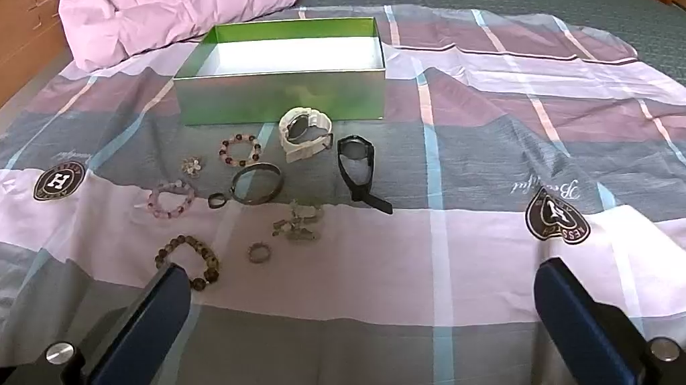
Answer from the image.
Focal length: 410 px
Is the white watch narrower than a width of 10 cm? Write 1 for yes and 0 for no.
1
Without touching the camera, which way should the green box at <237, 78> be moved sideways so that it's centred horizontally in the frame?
Right.
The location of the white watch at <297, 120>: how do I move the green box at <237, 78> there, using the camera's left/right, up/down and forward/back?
7.6 cm right, 5.3 cm down and 0.1 cm forward.
